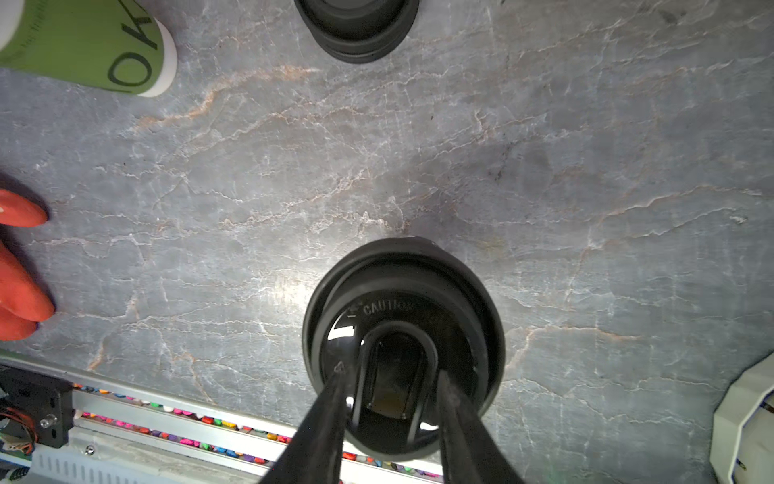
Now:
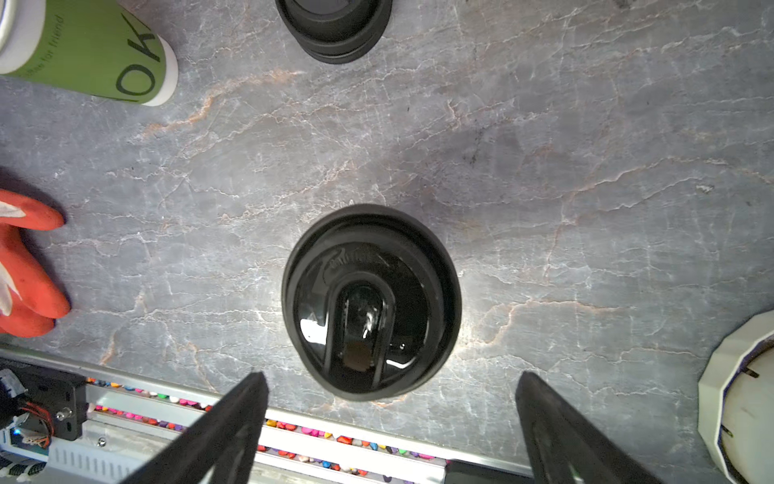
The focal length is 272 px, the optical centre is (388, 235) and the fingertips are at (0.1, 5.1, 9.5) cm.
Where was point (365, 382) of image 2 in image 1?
[397, 439]
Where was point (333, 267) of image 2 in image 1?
[368, 314]
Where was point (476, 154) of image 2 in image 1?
[502, 170]
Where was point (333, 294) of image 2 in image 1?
[366, 344]
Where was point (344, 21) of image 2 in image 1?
[368, 20]
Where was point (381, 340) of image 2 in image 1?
[417, 393]
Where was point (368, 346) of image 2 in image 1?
[402, 398]
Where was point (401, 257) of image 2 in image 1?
[445, 308]
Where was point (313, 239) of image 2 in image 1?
[341, 274]
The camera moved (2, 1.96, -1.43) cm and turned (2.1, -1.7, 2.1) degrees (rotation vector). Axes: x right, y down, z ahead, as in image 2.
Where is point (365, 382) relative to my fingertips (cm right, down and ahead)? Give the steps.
In image 1: (397, 439)
Lens distortion: small
With the camera's turn undone = (397, 439) rotated by (-2.1, 1.7, -2.1) degrees = (413, 455)
Shift in y = 455 − 382 = 73 px
Pixels from centre = 455 − 235 = 220 px
Depth = (focal length × move down − pixels from centre × move ahead) / shift = (272 × 1.96 − 220 × (-1.43)) / 73 = (533.12 − (-314.6)) / 73 = 847.72 / 73 = 11.6 cm
Right of the camera ≈ -1.0 cm
Down from the camera ≈ 5.9 cm
From the fingertips = (right, down, depth) − fingertips = (-1.0, 5.9, 11.6) − (0.1, 5.1, 9.5) = (-1.1, 0.8, 2.1) cm
Would the fingertips close on that exact spot? maybe
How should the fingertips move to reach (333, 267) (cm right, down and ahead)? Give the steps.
In image 1: (368, 314)
Lens distortion: small
With the camera's turn undone = (368, 314) rotated by (-2.1, 1.7, -2.1) degrees = (379, 325)
Shift in y = 325 − 267 = 58 px
Pixels from centre = 325 − 235 = 90 px
Depth = (focal length × move down − pixels from centre × move ahead) / shift = (272 × 1.96 − 90 × (-1.43)) / 58 = (533.12 − (-128.7)) / 58 = 661.82 / 58 = 11.4 cm
Right of the camera = (x − centre x) × depth / focal length = (333 − 388) × 11.4 / 272 = -2.3 cm
Down from the camera = (y − centre y) × depth / focal length = (267 − 235) × 11.4 / 272 = 1.3 cm
From the fingertips = (right, down, depth) − fingertips = (-2.3, 1.3, 11.4) − (0.1, 5.1, 9.5) = (-2.4, -3.8, 1.9) cm
Would the fingertips close on that exact spot? no
